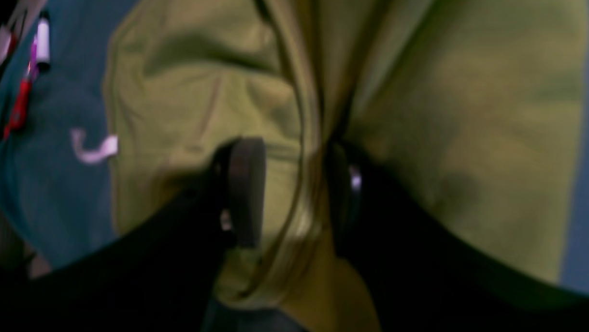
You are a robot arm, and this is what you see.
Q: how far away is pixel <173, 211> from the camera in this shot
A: 71 millimeters
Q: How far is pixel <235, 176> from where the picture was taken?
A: 86 millimeters
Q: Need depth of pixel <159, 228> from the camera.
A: 64 millimeters
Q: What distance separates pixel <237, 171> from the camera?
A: 86 millimeters
